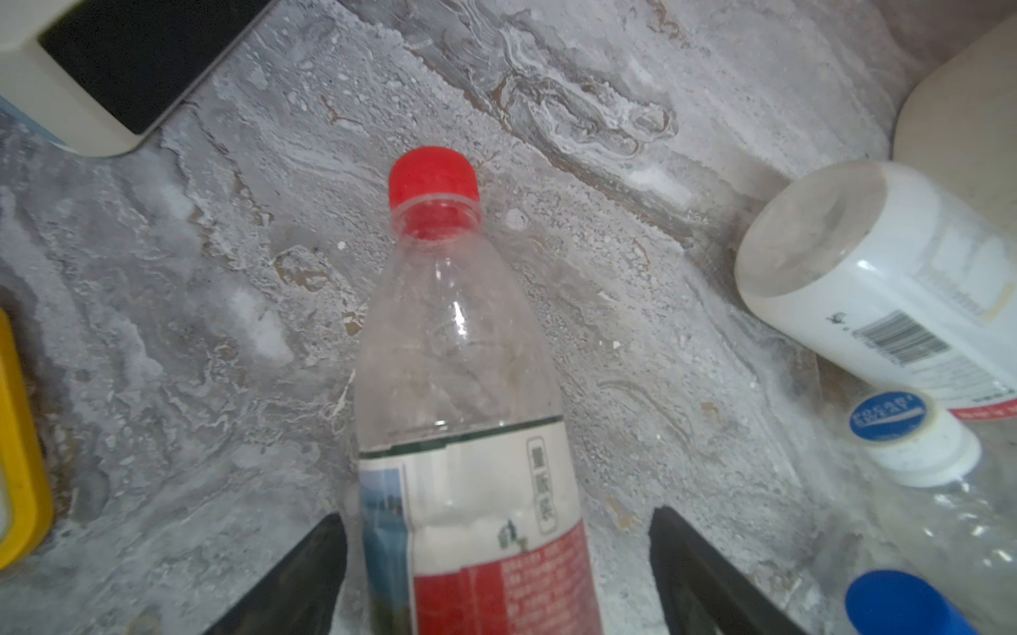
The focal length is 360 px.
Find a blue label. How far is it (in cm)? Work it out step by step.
Location: (888, 415)
Opposite edges: (879, 394), (897, 438)
Apparent size = sqrt((897 - 879)^2 + (438 - 394)^2) = 48 px
Actual size ≈ 1.9 cm
Depth = focal length * actual size / apparent size = 360 * 1.9 / 48 = 14.2 cm
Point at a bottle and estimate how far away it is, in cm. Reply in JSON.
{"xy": [474, 534], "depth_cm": 8.0}
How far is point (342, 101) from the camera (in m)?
0.161
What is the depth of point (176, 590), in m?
0.117
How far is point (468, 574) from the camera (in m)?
0.078
